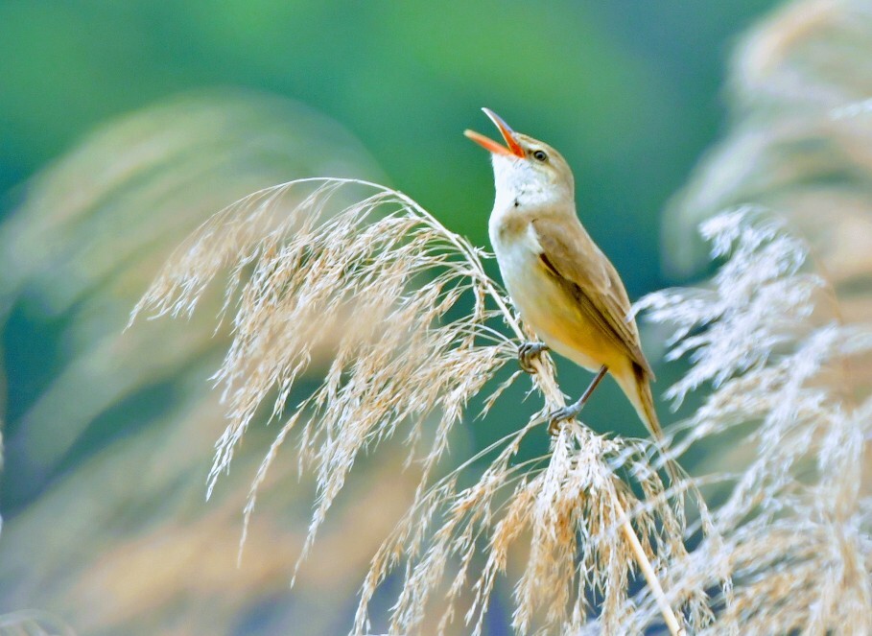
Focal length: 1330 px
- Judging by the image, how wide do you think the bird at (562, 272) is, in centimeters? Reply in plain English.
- The bird at (562, 272): about 4.2 centimetres.
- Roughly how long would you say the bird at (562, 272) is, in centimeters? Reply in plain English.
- About 17.3 centimetres.
